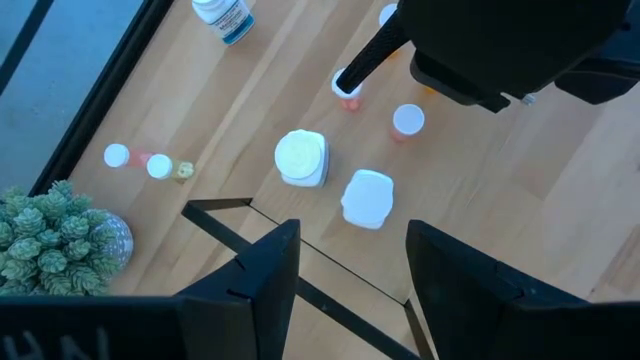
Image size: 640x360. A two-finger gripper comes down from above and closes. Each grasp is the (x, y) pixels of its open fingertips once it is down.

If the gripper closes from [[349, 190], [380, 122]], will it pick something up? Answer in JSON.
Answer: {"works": false, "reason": "finger_hits_object"}

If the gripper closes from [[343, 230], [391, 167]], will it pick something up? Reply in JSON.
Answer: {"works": true}

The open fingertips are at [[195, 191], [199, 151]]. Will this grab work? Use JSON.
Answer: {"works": false, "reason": "misses"}

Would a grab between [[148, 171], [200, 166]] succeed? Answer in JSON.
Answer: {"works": true}

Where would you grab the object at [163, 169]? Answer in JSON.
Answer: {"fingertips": [[171, 187], [176, 148]]}

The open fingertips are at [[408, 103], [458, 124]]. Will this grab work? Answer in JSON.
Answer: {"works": false, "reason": "slips"}

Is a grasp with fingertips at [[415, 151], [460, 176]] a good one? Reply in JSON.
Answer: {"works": false, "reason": "misses"}

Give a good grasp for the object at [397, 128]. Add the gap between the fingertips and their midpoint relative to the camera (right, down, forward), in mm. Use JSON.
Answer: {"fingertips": [[382, 113], [425, 139]], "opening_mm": 48, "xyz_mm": [78, -54, 312]}

